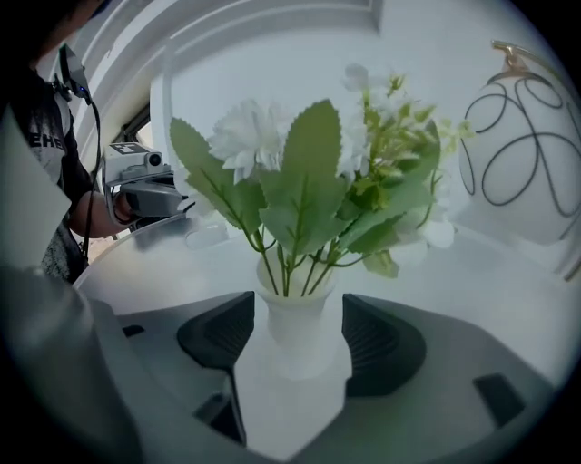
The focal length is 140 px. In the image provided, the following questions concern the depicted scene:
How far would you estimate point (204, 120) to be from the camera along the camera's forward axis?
0.41 metres

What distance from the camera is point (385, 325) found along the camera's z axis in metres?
0.05

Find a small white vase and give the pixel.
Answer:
[295, 322]
